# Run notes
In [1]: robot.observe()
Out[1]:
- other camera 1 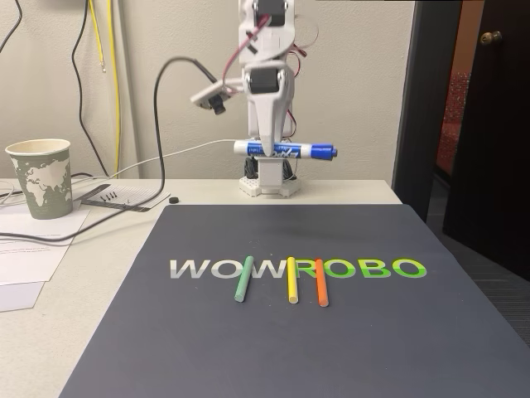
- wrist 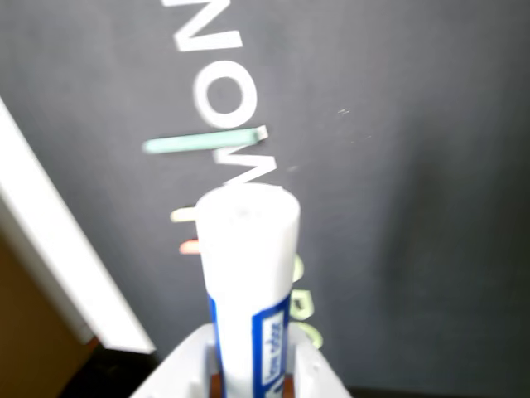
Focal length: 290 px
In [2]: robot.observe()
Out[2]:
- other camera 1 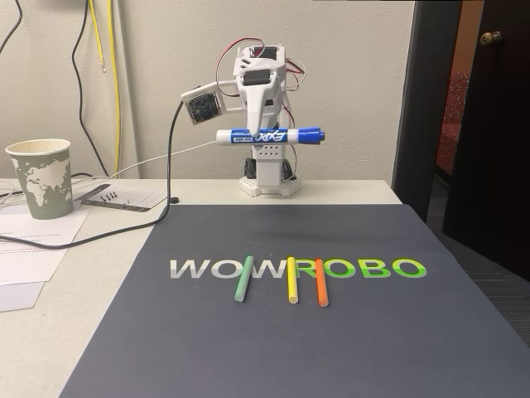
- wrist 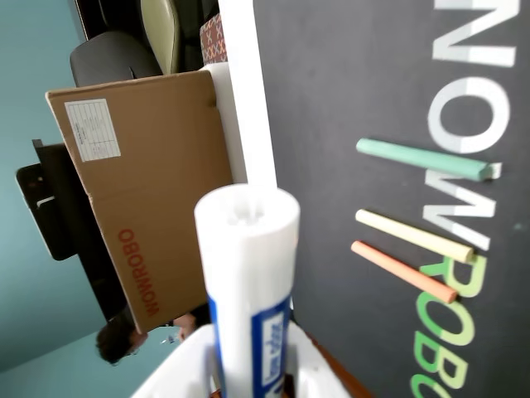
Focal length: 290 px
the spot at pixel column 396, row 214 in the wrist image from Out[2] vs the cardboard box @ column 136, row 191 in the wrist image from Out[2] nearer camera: the spot at pixel column 396, row 214 in the wrist image from Out[2]
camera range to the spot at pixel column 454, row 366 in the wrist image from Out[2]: 20 centimeters
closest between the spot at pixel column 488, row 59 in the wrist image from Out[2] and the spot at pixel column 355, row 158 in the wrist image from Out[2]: the spot at pixel column 488, row 59 in the wrist image from Out[2]
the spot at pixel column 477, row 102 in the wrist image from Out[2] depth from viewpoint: 14 centimeters
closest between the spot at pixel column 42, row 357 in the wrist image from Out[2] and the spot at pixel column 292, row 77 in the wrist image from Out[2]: the spot at pixel column 292, row 77 in the wrist image from Out[2]
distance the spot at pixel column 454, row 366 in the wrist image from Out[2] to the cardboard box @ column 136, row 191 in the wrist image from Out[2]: 41 centimeters
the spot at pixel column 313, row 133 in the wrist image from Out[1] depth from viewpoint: 17 centimeters
